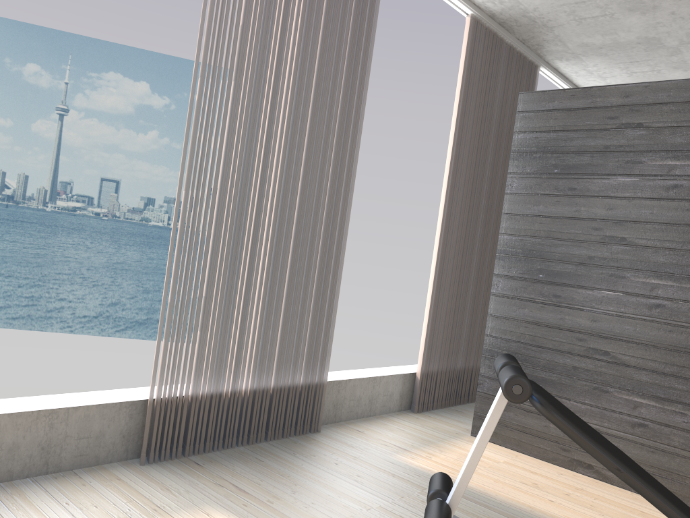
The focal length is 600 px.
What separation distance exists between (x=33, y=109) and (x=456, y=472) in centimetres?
3132

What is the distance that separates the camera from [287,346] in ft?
10.2

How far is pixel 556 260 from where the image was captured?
344cm

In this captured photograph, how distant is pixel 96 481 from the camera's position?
2331 mm

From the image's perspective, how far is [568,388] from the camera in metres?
3.34

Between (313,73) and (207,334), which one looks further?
(313,73)

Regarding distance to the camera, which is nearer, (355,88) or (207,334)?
(207,334)

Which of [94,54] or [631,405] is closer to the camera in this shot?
[631,405]

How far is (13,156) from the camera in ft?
94.1

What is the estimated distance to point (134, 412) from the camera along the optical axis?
2.58 m

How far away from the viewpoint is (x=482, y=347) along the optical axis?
4643 millimetres

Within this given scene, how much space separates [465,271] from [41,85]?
30.3 metres

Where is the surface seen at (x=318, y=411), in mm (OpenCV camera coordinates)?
(-148, 846, 3329)

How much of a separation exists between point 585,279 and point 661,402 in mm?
730

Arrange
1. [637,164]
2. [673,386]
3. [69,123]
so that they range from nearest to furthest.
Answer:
1. [673,386]
2. [637,164]
3. [69,123]

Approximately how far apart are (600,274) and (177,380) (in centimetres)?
227

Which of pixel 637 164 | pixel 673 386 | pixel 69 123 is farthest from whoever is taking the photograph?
pixel 69 123

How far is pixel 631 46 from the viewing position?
14.1 ft

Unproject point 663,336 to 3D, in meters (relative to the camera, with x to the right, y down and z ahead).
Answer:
(1.62, 0.40, 3.04)

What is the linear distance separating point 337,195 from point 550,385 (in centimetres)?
162

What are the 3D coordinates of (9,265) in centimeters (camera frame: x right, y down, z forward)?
(-1625, 31, 2890)

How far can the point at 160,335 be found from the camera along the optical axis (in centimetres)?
254

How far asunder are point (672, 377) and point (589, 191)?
3.50 ft
